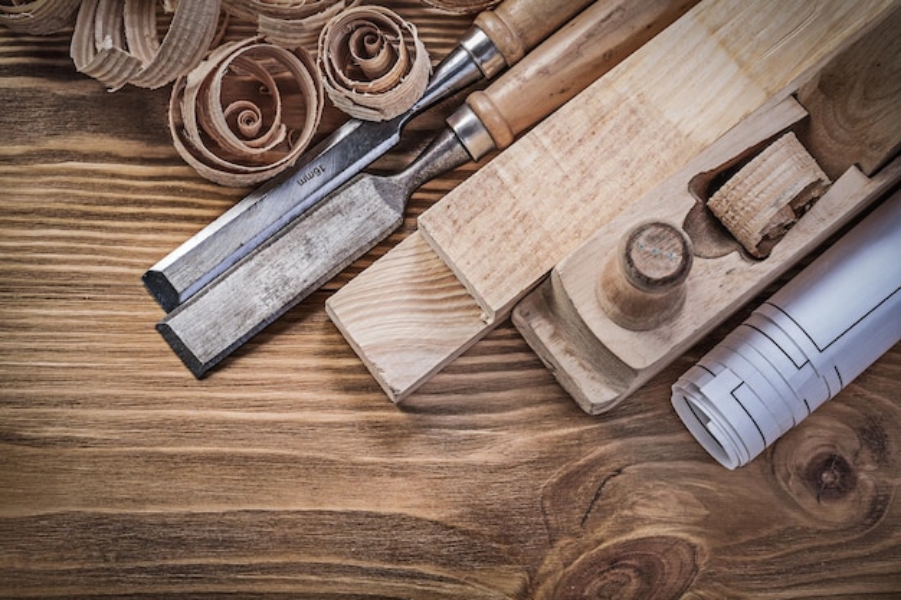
Width across the curled wood shaving located at 246,111, please.
(A) 6 cm (B) 19 cm (C) 3 cm (D) 10 cm
Answer:
A
Tell me if the wooden plank located at 402,325 would slide into a 7 cm opening without touching the sides.
(A) Yes (B) No
Answer:
A
What's the depth to the wooden plank located at 402,325?
(A) 175 cm (B) 28 cm (C) 52 cm (D) 95 cm
Answer:
C
